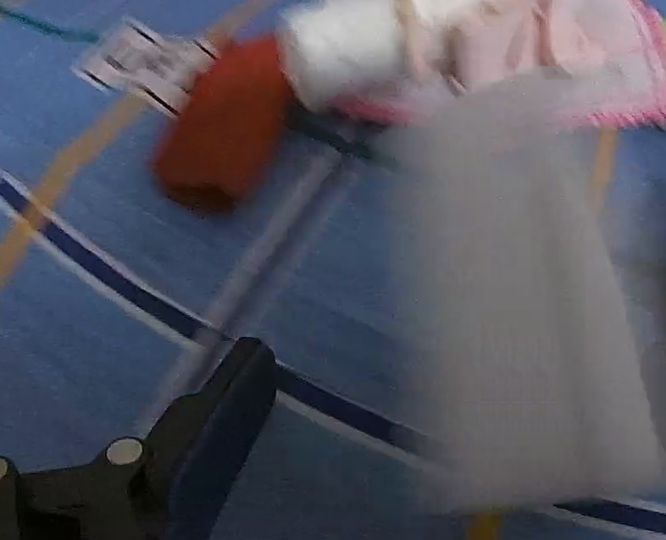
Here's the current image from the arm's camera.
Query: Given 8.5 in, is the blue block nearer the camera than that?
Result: Not in frame
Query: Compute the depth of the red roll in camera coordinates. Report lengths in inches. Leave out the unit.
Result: 6.4
